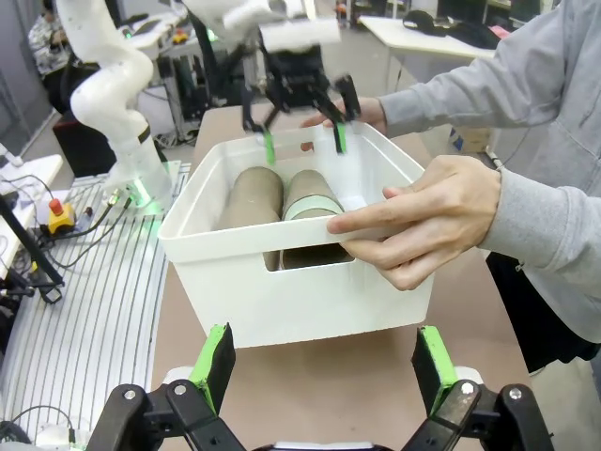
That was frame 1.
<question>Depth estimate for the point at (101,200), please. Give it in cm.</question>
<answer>92.4 centimeters, roughly.</answer>
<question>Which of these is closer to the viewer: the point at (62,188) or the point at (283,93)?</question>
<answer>The point at (283,93), I think.</answer>
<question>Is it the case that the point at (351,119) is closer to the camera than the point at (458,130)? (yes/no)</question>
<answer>yes</answer>
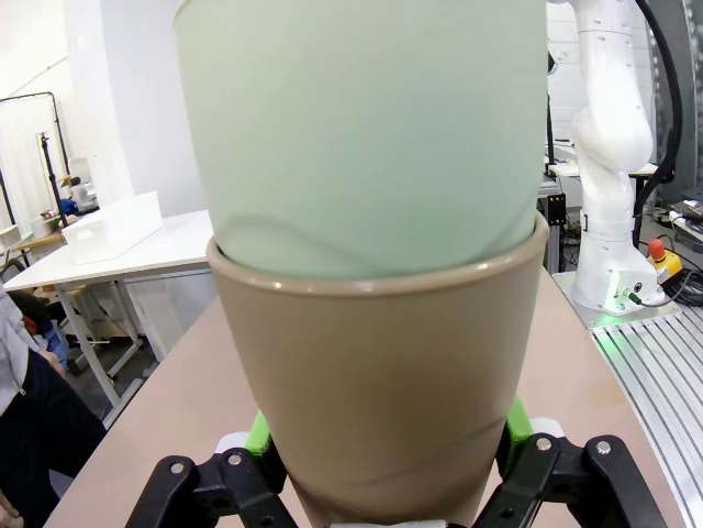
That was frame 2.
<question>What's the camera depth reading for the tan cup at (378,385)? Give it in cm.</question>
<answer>The depth is 7.4 centimeters.</answer>
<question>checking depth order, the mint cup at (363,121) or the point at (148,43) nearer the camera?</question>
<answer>It's the mint cup at (363,121).</answer>
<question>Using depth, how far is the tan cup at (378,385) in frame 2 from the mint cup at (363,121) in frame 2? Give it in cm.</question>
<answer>Estimated: 4.7 centimeters.</answer>
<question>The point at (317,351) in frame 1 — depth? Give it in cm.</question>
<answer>Close to 49.2 centimeters.</answer>
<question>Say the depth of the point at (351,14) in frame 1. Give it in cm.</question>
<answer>It's 465.6 centimeters away.</answer>
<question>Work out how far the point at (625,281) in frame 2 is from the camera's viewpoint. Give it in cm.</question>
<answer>Maybe 66.4 centimeters.</answer>
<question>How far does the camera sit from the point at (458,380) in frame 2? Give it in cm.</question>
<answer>Estimated at 7.6 centimeters.</answer>
